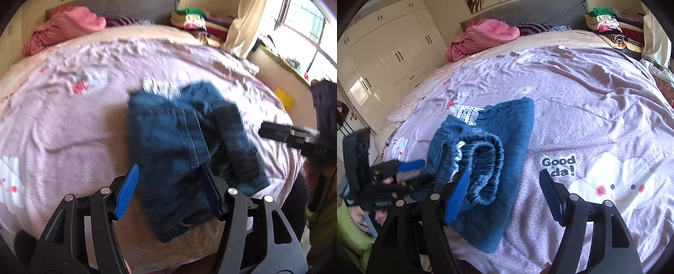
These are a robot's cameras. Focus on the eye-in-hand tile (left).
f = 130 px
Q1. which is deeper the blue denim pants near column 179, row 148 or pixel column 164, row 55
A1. pixel column 164, row 55

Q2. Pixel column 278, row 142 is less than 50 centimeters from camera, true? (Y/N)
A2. Y

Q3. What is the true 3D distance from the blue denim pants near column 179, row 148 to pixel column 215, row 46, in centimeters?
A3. around 182 centimeters

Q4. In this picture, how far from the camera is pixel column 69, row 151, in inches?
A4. around 5 inches

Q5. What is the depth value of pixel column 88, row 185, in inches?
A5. around 5 inches

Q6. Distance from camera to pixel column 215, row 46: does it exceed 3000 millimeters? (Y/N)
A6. N

